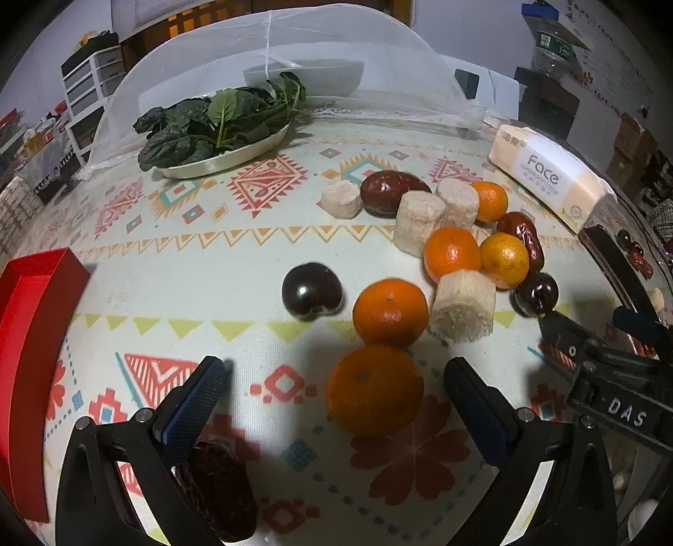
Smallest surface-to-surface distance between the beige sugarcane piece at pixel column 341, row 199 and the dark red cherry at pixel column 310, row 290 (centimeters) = 6
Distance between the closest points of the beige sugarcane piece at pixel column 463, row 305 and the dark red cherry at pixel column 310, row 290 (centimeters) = 4
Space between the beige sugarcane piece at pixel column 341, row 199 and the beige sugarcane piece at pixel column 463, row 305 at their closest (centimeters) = 8
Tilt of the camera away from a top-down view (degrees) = 38
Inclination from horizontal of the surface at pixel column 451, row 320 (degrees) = 89
